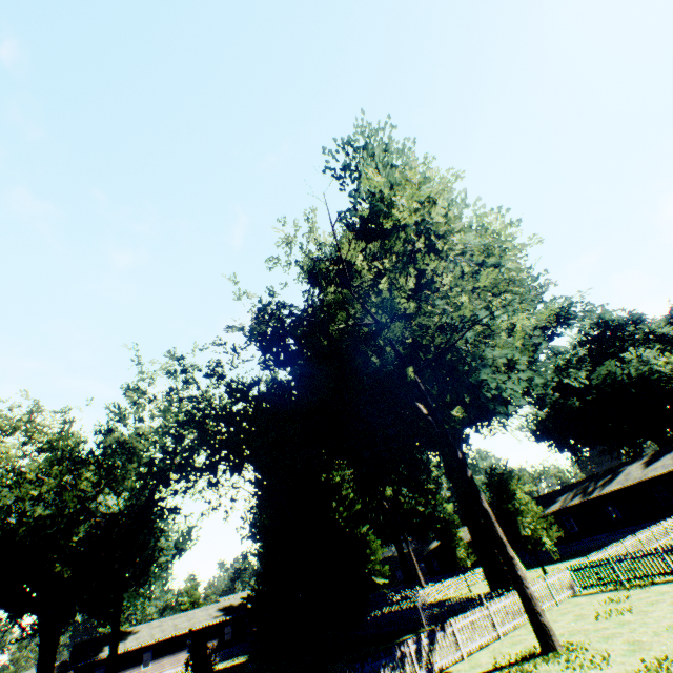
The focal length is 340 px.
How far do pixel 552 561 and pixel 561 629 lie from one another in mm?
32076

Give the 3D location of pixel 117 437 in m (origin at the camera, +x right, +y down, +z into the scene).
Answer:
(-17.99, 8.33, 27.61)

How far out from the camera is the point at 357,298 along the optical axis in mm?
15508

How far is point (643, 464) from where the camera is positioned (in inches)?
1409

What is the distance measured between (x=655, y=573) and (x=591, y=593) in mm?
3287

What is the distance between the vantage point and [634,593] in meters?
15.5

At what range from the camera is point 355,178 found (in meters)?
29.6

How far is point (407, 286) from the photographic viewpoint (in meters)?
15.6

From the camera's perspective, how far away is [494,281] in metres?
13.3

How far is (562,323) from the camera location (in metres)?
37.9

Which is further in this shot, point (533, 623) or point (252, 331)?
point (252, 331)

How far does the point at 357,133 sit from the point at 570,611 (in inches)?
1335

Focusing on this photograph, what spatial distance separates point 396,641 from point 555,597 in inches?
415

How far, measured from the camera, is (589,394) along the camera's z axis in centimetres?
4825

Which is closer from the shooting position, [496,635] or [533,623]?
[533,623]

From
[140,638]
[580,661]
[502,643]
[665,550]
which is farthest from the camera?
[140,638]

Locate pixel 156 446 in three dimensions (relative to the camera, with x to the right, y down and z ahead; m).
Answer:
(-16.74, 10.20, 31.23)

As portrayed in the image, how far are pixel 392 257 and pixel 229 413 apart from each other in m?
13.1

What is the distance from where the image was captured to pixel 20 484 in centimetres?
2922

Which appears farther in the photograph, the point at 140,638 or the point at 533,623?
the point at 140,638

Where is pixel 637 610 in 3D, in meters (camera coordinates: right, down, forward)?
(11.79, 10.72, 13.17)

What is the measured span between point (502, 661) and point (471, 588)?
1220 inches

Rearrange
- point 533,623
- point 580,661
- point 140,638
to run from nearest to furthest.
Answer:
point 580,661, point 533,623, point 140,638
